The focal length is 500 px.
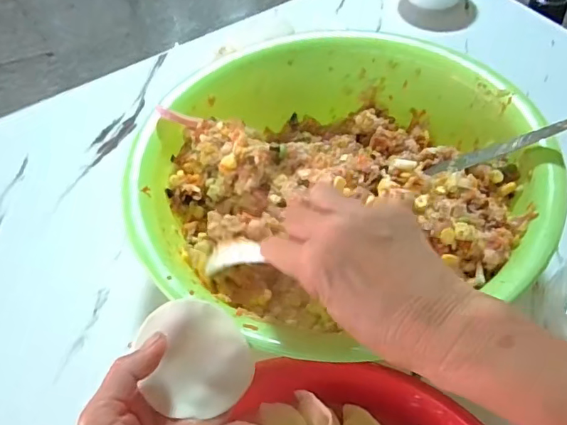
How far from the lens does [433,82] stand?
49.4 cm

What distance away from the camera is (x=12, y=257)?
50.0 centimetres

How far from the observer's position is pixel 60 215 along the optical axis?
53.3 cm

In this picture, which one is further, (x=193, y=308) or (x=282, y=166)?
(x=282, y=166)

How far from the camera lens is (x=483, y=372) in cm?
21.7

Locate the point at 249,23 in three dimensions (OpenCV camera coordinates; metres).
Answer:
(-0.043, -0.244, 0.690)

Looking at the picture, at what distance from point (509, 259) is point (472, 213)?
0.152 feet

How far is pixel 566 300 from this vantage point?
358mm

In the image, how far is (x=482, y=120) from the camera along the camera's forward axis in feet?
1.500

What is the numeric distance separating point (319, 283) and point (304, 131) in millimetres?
308

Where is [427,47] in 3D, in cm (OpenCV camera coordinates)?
(13.7, -15.4, 48.8)

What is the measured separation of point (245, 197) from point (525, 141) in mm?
231

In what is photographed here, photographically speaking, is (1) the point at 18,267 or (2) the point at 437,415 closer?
(2) the point at 437,415

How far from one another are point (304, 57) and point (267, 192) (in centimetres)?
17.1

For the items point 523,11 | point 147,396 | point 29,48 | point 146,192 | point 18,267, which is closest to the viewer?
point 147,396

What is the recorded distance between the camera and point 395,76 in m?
0.510

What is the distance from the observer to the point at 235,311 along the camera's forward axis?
1.087 feet

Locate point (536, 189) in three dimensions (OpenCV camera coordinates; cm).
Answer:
(19.8, -1.7, 38.4)

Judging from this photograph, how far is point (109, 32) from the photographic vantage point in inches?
64.11

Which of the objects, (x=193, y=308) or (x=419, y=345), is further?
(x=193, y=308)

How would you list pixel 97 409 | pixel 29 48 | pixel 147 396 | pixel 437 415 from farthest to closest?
pixel 29 48 → pixel 437 415 → pixel 147 396 → pixel 97 409

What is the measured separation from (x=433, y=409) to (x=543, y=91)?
1.399ft

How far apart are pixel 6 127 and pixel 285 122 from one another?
0.326 metres
